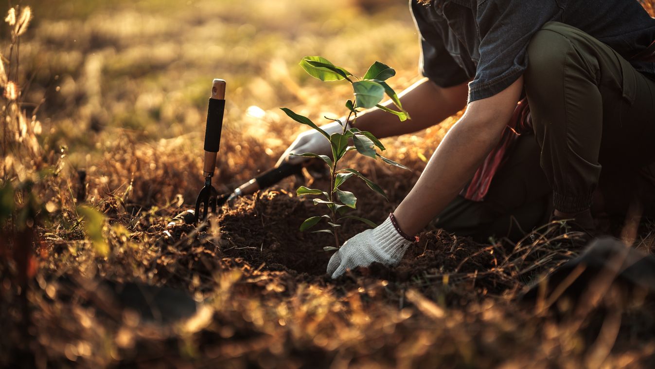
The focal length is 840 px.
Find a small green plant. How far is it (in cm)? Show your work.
Location: (341, 141)
Opposite edges: (330, 249), (373, 63)
Size in the image = √((373 − 330)² + (249 − 63)²) = 191 px
True size ≈ 36.7 cm
Depth = focal length × true size / size in the image = 840 × 36.7 / 191 = 161.4 cm
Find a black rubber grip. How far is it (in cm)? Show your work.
Location: (214, 124)
Opposite edges: (211, 152), (217, 99)
Size in the image = √((217 − 211)² + (152 − 99)²) = 53 px
True size ≈ 11.5 cm
Depth = focal length × true size / size in the image = 840 × 11.5 / 53 = 182.3 cm
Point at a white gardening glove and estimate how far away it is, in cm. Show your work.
Location: (371, 249)
Opposite edges: (327, 265), (414, 238)
Size in the image = √((414 − 327)² + (265 − 238)²) = 91 px
True size ≈ 18.0 cm
Depth = focal length × true size / size in the image = 840 × 18.0 / 91 = 166.2 cm
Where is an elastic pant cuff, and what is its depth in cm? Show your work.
Location: (572, 202)
Opposite edges: (553, 202), (591, 202)
Size in the image = 591 − 553 = 38 px
True size ≈ 8.1 cm
Depth = focal length × true size / size in the image = 840 × 8.1 / 38 = 179.1 cm
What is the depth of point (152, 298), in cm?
138.2
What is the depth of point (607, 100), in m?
1.783
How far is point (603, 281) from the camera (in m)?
1.367
